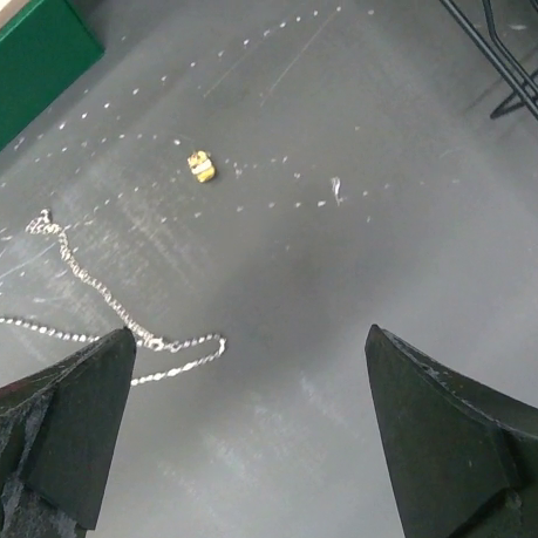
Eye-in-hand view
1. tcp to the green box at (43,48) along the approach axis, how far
The gripper's remaining advance to be level with the green box at (43,48) is 0.108 m.
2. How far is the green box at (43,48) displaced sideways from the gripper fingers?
The off-center distance of the green box at (43,48) from the gripper centerline is 0.083 m left.
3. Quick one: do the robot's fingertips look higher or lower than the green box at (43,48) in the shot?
The robot's fingertips are lower in the shot.
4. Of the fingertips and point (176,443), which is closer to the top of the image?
The fingertips are closer to the top edge than point (176,443).
